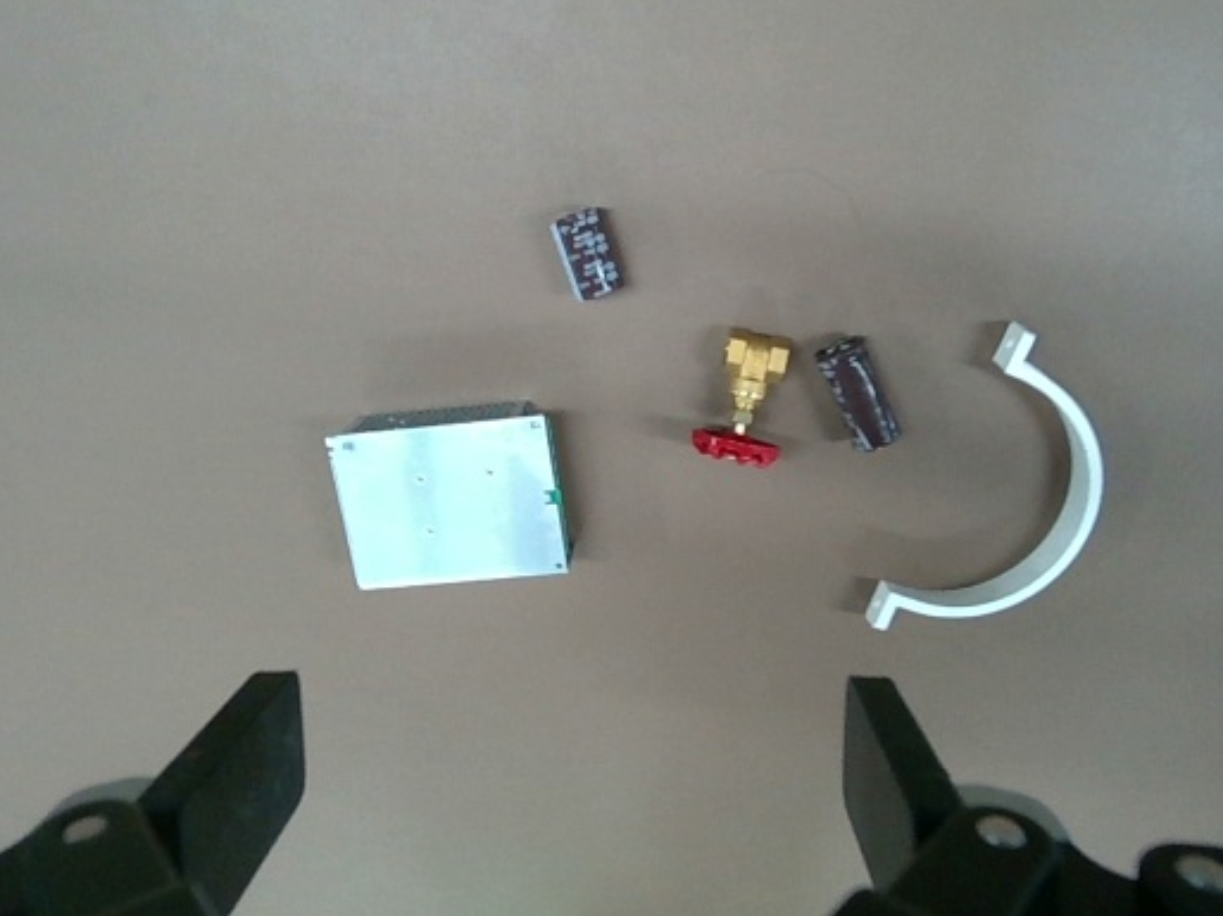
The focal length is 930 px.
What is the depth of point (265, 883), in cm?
66.5
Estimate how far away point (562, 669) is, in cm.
60.5
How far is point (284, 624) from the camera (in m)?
0.608
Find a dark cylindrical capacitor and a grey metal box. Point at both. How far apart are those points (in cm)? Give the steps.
Dark cylindrical capacitor: at (843, 358), depth ≈ 51.9 cm
Grey metal box: at (450, 498), depth ≈ 53.7 cm
Gap across the image ≈ 23.8 cm
Depth gap = 53.7 - 51.9 = 1.8 cm
Straight-line distance = sqrt(gap across the image^2 + depth gap^2) = sqrt(23.8^2 + 1.8^2) = 23.9 cm
